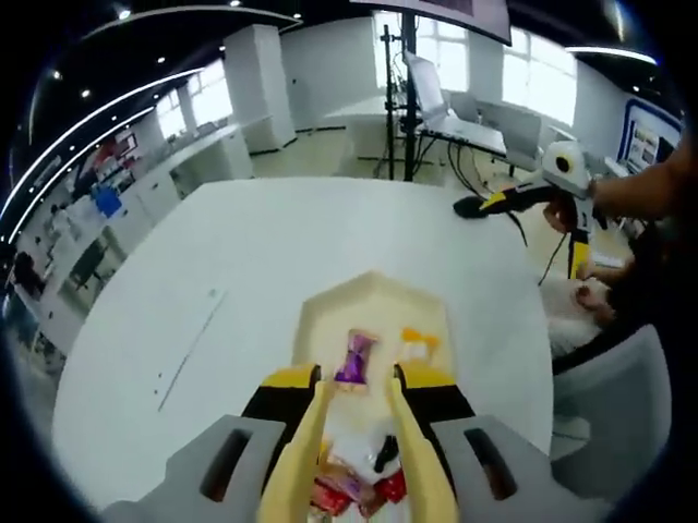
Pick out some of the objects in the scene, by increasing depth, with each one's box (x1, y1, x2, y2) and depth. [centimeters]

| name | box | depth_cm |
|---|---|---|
| purple wrapped candy | [335, 329, 377, 386] | 27.7 |
| beige hexagonal tray | [292, 271, 452, 431] | 34.0 |
| silver laptop | [405, 51, 506, 156] | 62.3 |
| gray office chair | [480, 102, 543, 177] | 189.1 |
| gray office chair | [450, 93, 479, 123] | 301.5 |
| gray office chair | [196, 122, 217, 137] | 304.0 |

